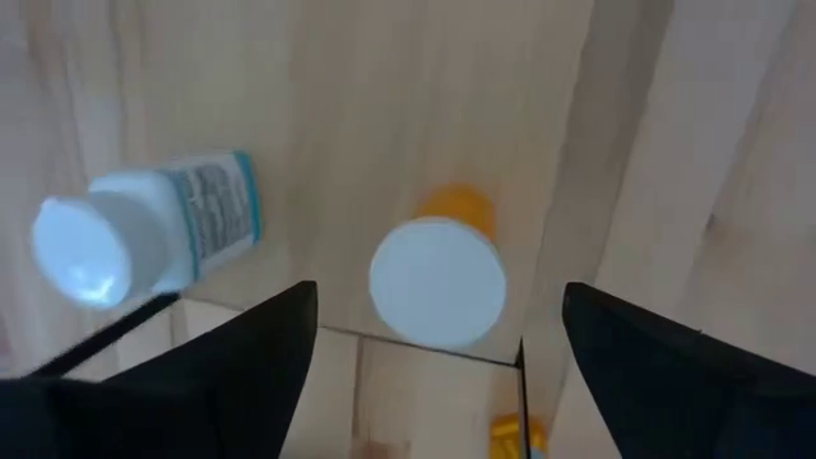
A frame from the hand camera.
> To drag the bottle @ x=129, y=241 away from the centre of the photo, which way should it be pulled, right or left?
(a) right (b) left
(b) left
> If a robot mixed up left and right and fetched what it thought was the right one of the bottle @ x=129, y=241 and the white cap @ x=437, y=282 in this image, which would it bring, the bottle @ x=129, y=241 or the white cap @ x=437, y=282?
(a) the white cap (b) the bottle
(b) the bottle
